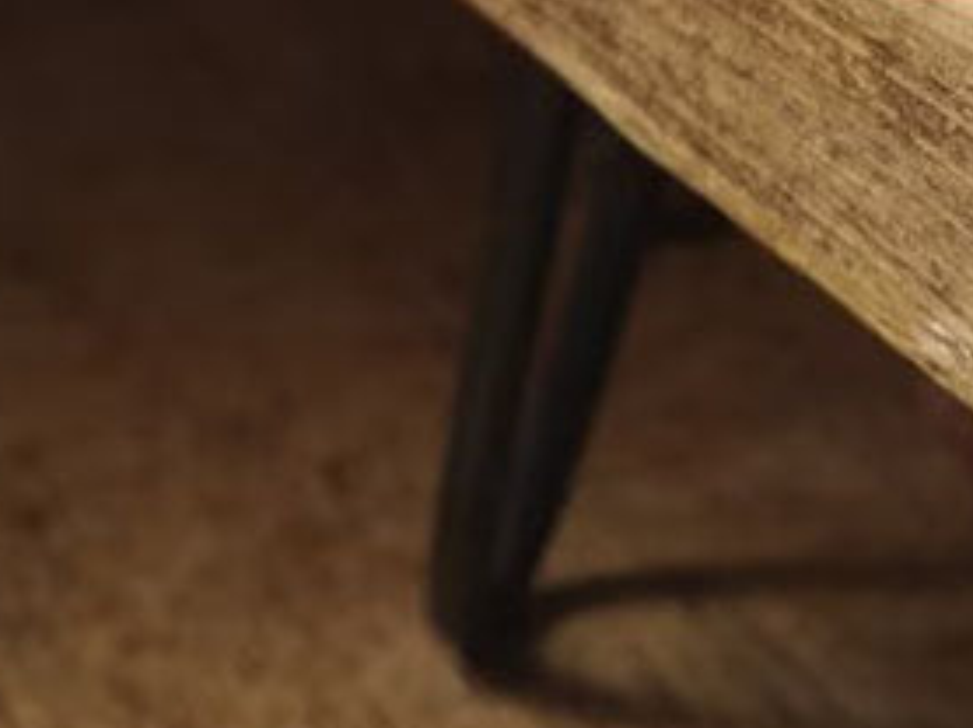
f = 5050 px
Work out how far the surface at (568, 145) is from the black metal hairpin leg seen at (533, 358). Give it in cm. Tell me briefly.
5.5 centimetres
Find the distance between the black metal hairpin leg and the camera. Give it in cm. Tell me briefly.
I'd say 88.6 centimetres.
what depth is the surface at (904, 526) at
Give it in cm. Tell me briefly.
About 89.6 centimetres from the camera.
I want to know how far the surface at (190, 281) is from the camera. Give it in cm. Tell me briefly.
The surface at (190, 281) sits about 105.2 centimetres away.
